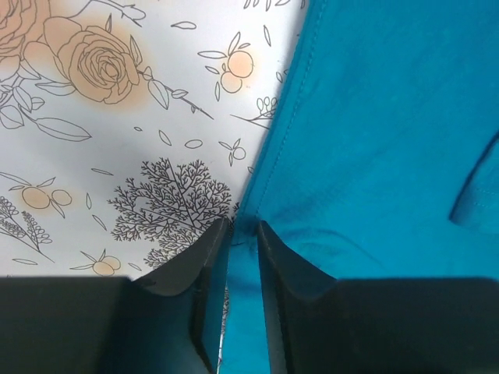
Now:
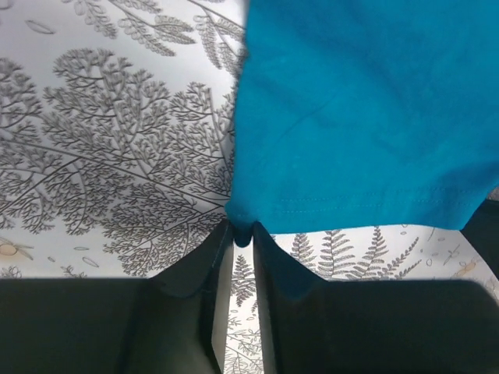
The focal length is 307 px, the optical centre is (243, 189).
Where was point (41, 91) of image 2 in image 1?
[233, 204]
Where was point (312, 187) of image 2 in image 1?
hidden
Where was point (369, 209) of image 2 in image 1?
hidden
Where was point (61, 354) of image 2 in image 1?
on the gripper
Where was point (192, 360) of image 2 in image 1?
on the gripper
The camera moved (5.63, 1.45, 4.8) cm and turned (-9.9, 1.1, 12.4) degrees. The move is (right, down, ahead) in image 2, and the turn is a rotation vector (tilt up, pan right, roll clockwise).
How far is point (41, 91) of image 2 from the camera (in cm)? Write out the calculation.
Match in image 1: (233, 204)
Lens distortion: small
Without the rotation = (233, 204) rotated by (9.9, -1.1, -12.4) degrees = (225, 154)
Parallax in x = 225 - 41 = 184 px
Pixels from centre = 225 - 243 = -18 px
Depth = (focal length · move right - pixels from centre · move ahead) / parallax = (307 · 5.63 - (-18) · 4.8) / 184 = (1728.41 - (-86.4)) / 184 = 1814.81 / 184 = 9.9 cm
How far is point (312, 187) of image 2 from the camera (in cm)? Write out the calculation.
Match in image 1: hidden, so can't triangulate
Depth by eye ≈ 14.7 cm
